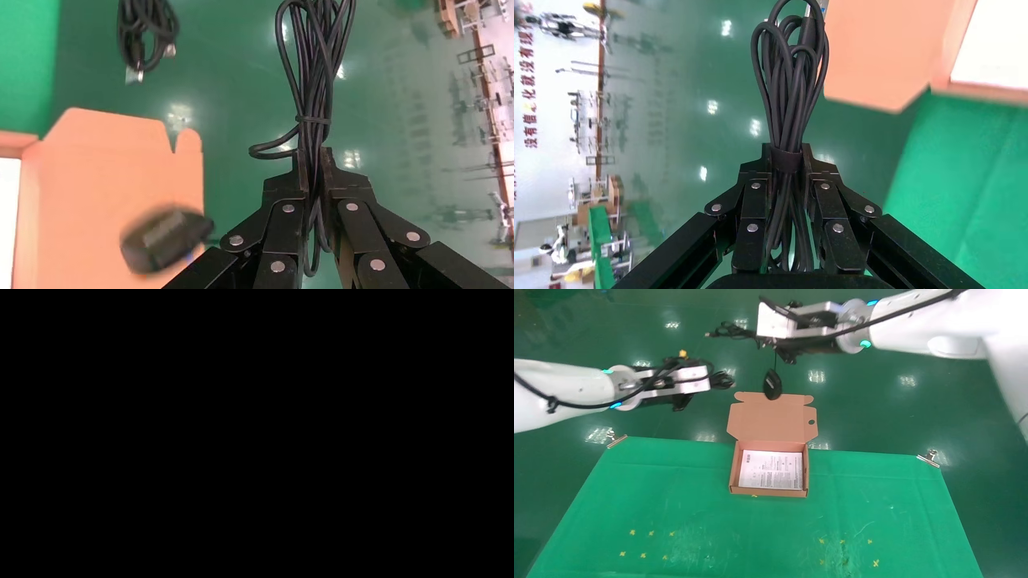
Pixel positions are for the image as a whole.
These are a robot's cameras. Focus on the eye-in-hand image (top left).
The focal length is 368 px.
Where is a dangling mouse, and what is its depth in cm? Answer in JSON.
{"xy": [165, 239], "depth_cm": 55.5}
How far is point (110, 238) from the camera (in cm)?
49.1
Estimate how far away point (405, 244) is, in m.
0.097
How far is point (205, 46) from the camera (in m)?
0.768
